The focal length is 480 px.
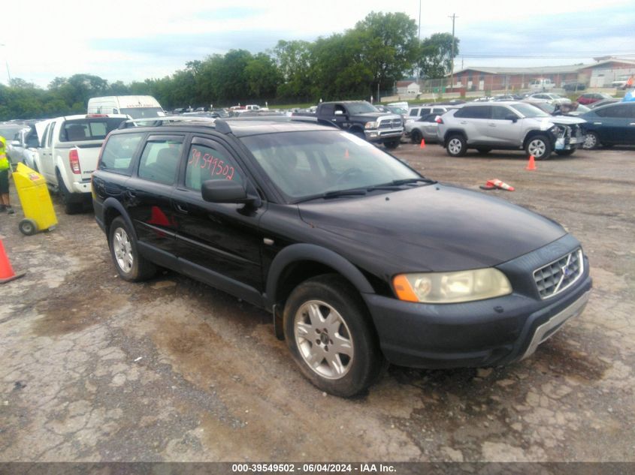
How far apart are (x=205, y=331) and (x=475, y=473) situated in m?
2.49

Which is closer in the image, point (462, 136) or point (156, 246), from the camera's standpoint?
point (156, 246)

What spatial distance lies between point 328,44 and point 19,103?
41772 mm

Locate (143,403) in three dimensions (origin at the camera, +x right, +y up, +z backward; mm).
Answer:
(-1155, -1101, -3203)

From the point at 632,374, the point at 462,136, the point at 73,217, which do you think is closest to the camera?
the point at 632,374

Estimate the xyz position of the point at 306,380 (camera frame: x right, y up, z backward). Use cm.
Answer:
(-8, -100, -337)

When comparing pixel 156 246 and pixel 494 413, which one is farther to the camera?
pixel 156 246

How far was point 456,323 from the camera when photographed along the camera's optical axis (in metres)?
2.58

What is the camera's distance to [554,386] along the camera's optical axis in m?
3.17

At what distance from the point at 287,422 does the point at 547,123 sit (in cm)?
1360

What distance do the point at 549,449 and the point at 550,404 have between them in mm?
432

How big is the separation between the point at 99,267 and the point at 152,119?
6.59ft

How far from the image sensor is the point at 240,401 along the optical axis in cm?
317

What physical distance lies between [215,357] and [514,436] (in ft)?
7.10

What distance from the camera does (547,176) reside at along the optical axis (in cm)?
1152

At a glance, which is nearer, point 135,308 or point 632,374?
point 632,374

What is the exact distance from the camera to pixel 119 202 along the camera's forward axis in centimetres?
515

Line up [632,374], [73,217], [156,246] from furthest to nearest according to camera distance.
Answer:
[73,217] → [156,246] → [632,374]

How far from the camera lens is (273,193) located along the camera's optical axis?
3.46 m

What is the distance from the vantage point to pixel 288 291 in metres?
3.45

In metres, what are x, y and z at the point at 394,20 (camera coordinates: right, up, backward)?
(11.39, 31.96, -71.12)

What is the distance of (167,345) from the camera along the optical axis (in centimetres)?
397

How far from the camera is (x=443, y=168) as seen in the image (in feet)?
45.1
